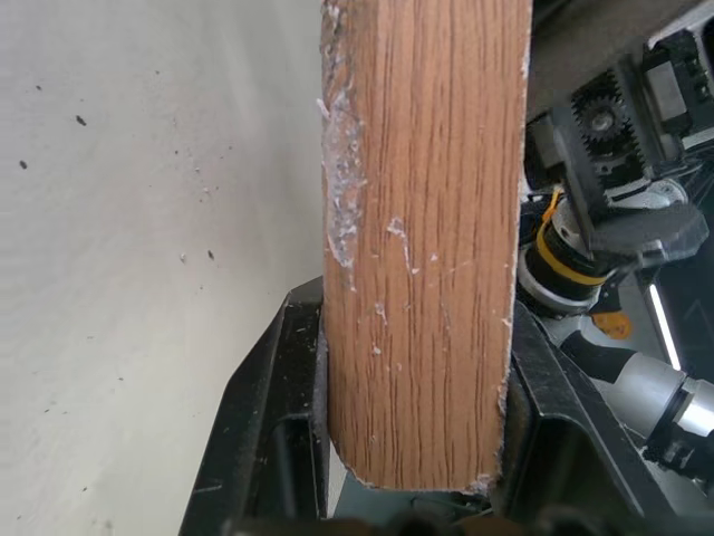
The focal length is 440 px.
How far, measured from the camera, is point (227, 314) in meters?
0.171

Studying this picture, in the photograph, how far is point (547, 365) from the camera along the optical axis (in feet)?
0.219

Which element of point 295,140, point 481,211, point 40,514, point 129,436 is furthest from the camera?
point 295,140

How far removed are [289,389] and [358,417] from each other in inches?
0.46

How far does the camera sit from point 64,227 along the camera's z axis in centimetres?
11.3

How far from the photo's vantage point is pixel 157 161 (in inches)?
5.86

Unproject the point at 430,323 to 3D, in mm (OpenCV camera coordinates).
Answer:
(10, 8, 62)

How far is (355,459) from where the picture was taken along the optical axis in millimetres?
67

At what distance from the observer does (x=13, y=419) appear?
0.310 feet

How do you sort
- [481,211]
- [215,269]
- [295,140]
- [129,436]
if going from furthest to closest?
[295,140] → [215,269] → [129,436] → [481,211]

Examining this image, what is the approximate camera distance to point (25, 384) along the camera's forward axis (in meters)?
0.098

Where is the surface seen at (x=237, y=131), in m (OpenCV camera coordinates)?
(-0.054, -0.062, 0.198)

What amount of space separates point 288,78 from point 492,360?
9.26 inches

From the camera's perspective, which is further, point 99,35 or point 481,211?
point 99,35

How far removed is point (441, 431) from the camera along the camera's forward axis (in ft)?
0.212

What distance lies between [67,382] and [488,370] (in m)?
0.101

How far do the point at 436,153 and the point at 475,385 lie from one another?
33 millimetres

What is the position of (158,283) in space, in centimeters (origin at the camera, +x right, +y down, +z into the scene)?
(-6.4, 0.4, 14.2)

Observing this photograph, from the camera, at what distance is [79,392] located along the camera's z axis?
11.0 cm

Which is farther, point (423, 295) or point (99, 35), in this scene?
point (99, 35)

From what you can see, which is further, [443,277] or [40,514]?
[40,514]

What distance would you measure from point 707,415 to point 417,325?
1.040 feet

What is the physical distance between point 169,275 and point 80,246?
3.2 centimetres
